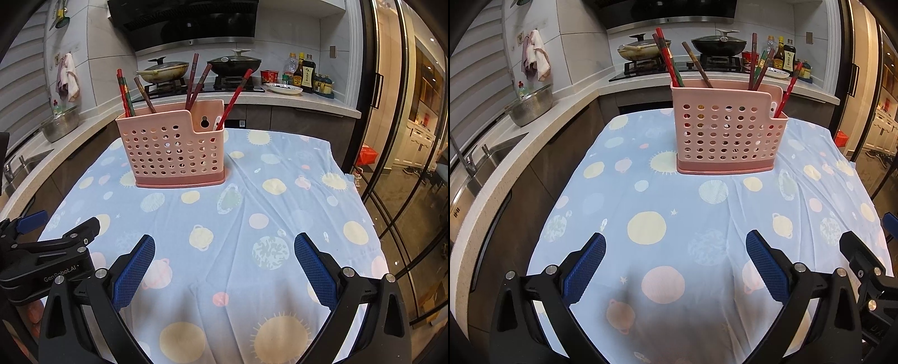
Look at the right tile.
How far from the camera would you say the blue planet-print cloth seen at x=674, y=224 is?
A. 228 millimeters
B. 61 millimeters
C. 118 millimeters
A.
If I'm looking through this camera, how far away is the pink perforated utensil holder seen at x=727, y=131?
A. 1029 millimeters
B. 489 millimeters
C. 233 millimeters
C.
When you look at this picture and think about how far things are from the camera, which would you say is nearer, the surface at x=682, y=216 or the surface at x=581, y=281?
A. the surface at x=581, y=281
B. the surface at x=682, y=216
A.
